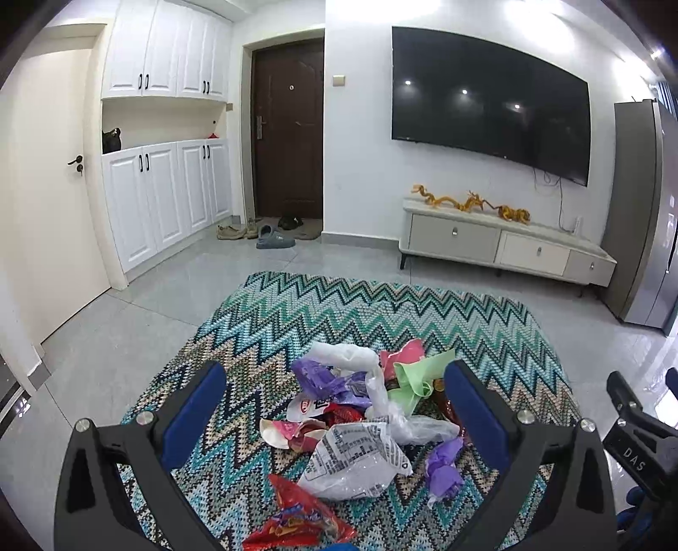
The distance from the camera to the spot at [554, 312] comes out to 4.0 feet.
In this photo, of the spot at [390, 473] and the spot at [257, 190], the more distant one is the spot at [257, 190].
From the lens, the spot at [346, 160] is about 5.6 feet away.
